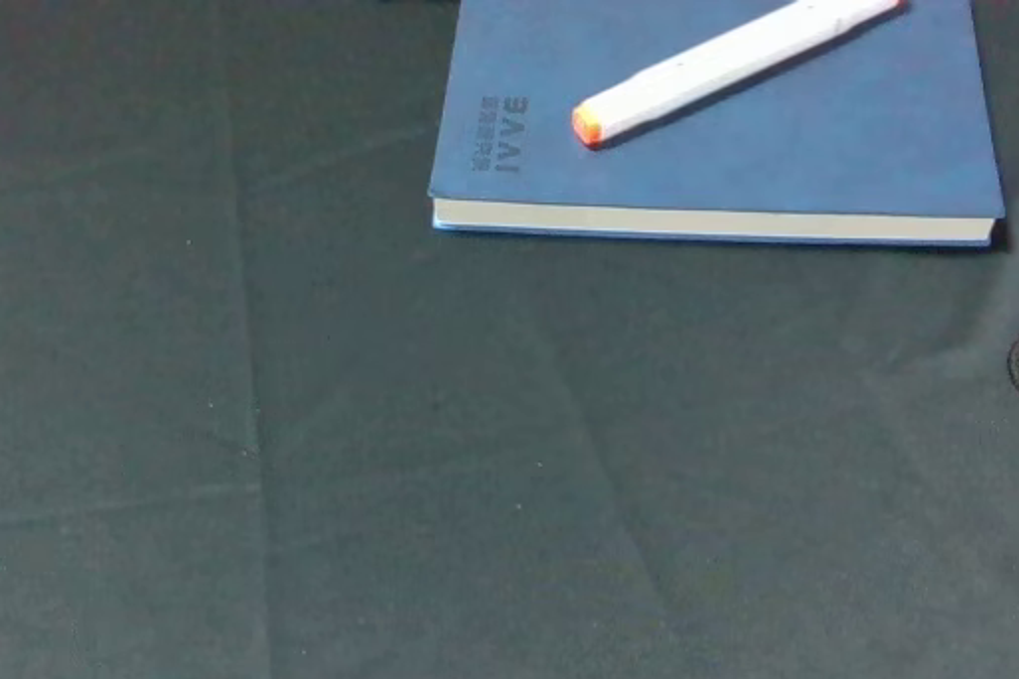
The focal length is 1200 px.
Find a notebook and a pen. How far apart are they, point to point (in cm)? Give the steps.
Notebook: pixel (855, 149), depth ≈ 44.4 cm
Pen: pixel (731, 66), depth ≈ 46.3 cm
Offset in the image plane ≈ 5.5 cm
Depth offset = 46.3 − 44.4 = 1.9 cm
Straight-line distance = √(offset in the image plane² + depth offset²) = √(5.5² + 1.9²) = 5.8 cm
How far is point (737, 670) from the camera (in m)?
0.343
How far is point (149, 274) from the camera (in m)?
0.469
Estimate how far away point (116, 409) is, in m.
0.426
